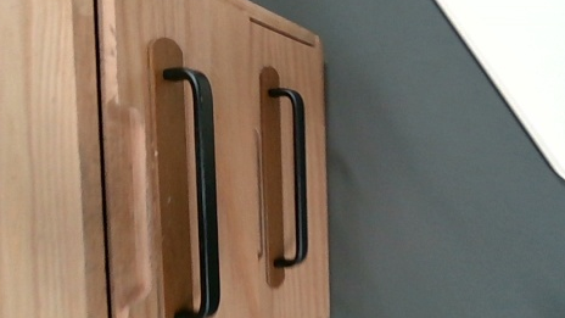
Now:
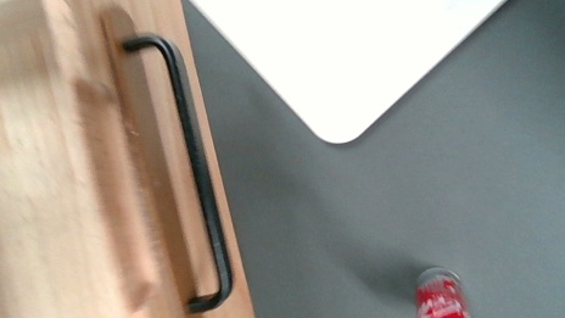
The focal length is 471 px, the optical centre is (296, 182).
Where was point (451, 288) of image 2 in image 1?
out of view
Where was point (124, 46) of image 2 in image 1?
moved
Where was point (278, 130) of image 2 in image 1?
[509, 162]
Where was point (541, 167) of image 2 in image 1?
out of view
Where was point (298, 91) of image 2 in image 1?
[546, 123]
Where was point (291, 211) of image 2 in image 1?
[503, 253]
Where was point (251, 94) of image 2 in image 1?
[486, 116]
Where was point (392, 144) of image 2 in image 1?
out of view
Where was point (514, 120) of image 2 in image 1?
out of view
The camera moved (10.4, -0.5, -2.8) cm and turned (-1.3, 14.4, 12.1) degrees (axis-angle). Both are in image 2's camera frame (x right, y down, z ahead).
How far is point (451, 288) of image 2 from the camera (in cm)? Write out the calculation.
Same point in image 1: out of view, so can't triangulate
Depth by eye ≈ 48.8 cm
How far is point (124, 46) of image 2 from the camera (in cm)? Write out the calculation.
Same point in image 1: it moved, so can't triangulate
Depth by eye ≈ 26.5 cm
